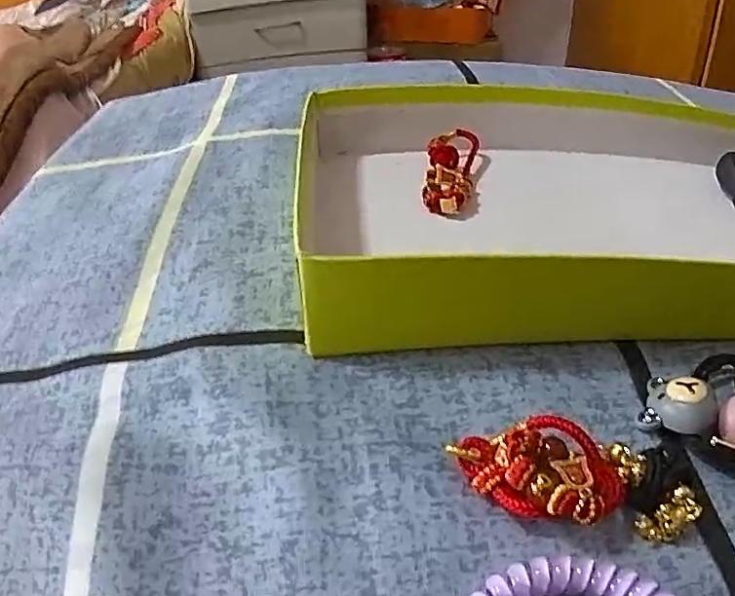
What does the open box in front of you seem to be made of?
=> Cardboard
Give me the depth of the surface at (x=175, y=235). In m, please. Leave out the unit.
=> 0.233
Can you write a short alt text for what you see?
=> An open box and several small trinkets sit on a cloth-covered surface in a cluttered room.
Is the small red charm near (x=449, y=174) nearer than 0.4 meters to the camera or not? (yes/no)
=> yes
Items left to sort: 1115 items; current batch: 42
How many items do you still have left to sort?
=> 1115 items
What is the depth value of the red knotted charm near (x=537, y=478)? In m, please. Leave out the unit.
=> 0.121
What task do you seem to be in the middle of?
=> Sorting small trinkets into a box
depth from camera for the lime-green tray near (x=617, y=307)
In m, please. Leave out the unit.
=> 0.163
